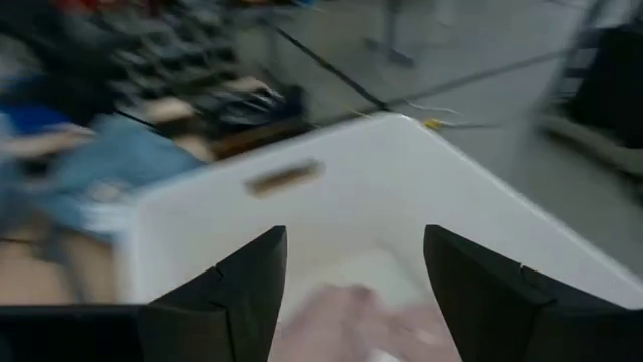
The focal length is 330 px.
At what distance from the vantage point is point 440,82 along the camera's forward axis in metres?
2.834

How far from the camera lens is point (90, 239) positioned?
0.518 meters

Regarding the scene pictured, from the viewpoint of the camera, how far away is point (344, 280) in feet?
1.480

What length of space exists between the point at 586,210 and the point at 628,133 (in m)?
0.527

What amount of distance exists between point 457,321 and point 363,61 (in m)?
3.369

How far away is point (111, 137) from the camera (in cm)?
60.0

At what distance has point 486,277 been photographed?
71mm

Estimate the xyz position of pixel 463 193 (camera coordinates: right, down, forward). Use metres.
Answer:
(0.135, 0.010, 0.310)

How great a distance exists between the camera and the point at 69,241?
1.697 ft

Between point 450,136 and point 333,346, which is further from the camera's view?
point 450,136

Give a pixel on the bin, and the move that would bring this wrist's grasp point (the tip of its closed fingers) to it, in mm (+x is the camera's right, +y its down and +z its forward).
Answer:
(332, 191), offset (1, -8, 279)

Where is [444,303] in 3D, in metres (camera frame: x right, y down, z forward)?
(0.034, 0.034, 0.091)

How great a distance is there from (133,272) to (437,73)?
3.170m

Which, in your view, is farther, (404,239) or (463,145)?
(463,145)

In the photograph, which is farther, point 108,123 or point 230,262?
point 108,123

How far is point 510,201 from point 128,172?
1.819ft

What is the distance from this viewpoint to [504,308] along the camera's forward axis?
0.215 ft

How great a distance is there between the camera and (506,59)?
3.157 meters
